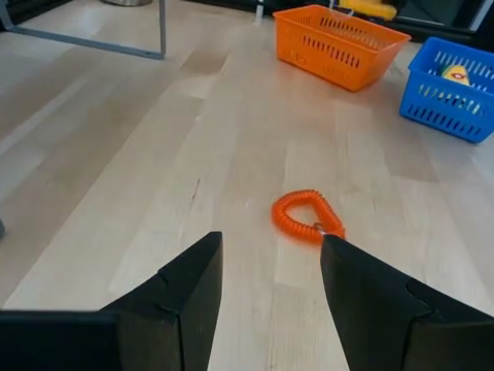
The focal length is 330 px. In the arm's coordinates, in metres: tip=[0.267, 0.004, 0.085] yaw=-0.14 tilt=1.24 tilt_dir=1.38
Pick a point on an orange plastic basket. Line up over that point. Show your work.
Orange plastic basket: at (337, 45)
Going straight down, the gripper lands at: (234, 366)
Gap right in the image ≈ 0.114 m
Gap up in the image ≈ 0.348 m
Image right, in the arm's axes = (cos(yaw), sin(yaw)) = (cos(-0.14), sin(-0.14)) = (0.990, -0.140)
Image up, in the arm's axes = (-sin(yaw), cos(yaw)) = (0.140, 0.990)
Move = gap right * image right + gap up * image up = 0.114 * (0.990, -0.140) + 0.348 * (0.140, 0.990) = (0.162, 0.329) m
New position = tip + move = (0.267, 0.004) + (0.162, 0.329) = (0.429, 0.333) m
Length of the move = sqrt(0.162^2 + 0.329^2) = 0.367 m
Lined up before the move (within 0.02 m)? 0.367 >= 0.02, so no
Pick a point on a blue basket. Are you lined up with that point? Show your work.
Blue basket: at (458, 108)
Going straight down, the gripper lands at: (234, 366)
Gap right in the image ≈ 0.224 m
Gap up in the image ≈ 0.244 m
Image right, in the arm's axes = (cos(yaw), sin(yaw)) = (cos(-0.14), sin(-0.14)) = (0.990, -0.140)
Image up, in the arm's axes = (-sin(yaw), cos(yaw)) = (0.140, 0.990)
Move = gap right * image right + gap up * image up = 0.224 * (0.990, -0.140) + 0.244 * (0.140, 0.990) = (0.256, 0.210) m
New position = tip + move = (0.267, 0.004) + (0.256, 0.210) = (0.523, 0.214) m
Length of the move = sqrt(0.256^2 + 0.210^2) = 0.331 m
Lined up (within 0.02 m)? 0.331 >= 0.02, so no
